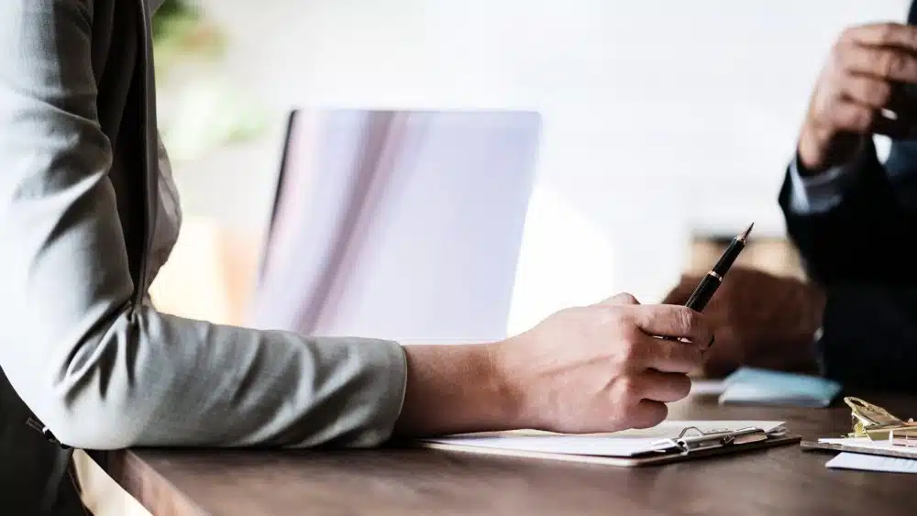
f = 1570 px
Question: Measure the straight-line distance from the clipboard at (x=658, y=451) to the metal clipboard clip at (x=714, y=439). Reply in plain English.
Answer: In the real scene, the clipboard at (x=658, y=451) and the metal clipboard clip at (x=714, y=439) are separated by 54 mm, point to point.

Question: Measure the straight-line distance from the black pen at (x=716, y=275) to the blue folder at (x=778, y=389). Reply in plain English.
Answer: In the real scene, the black pen at (x=716, y=275) and the blue folder at (x=778, y=389) are separated by 385 mm, point to point.

Question: Measure the straight-line distance from the open laptop at (x=398, y=225) to the spot at (x=860, y=370). Reply in plain English.
Answer: In the real scene, the open laptop at (x=398, y=225) and the spot at (x=860, y=370) are separated by 708 mm, point to point.

Question: Measure the straight-line distance from the spot at (x=31, y=196) to the spot at (x=812, y=1). Reply in plain English.
Answer: In the real scene, the spot at (x=31, y=196) and the spot at (x=812, y=1) are separated by 1050 mm, point to point.

Question: From where the camera sits, does the open laptop lie nearer than the blue folder?
Answer: yes

Question: Estimate the distance from the camera to the spot at (x=299, y=434). Reply in plain English.
Answer: From the lens, the spot at (x=299, y=434) is about 947 mm away.

Question: The black pen at (x=716, y=275) — depth? Reply in plain English.
Answer: By my estimate, the black pen at (x=716, y=275) is 1009 mm from the camera.

